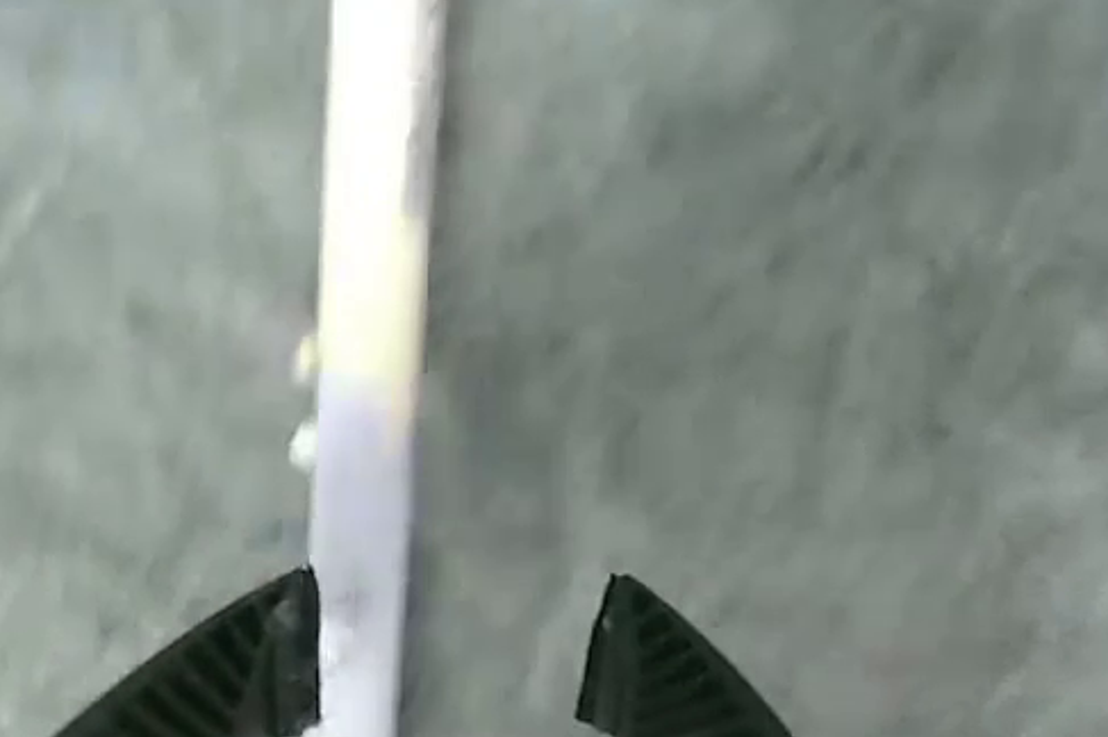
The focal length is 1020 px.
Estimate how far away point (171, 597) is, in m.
0.140
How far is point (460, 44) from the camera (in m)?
0.121
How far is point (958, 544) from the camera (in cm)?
14.1
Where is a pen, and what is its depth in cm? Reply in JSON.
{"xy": [374, 242], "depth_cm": 12.1}
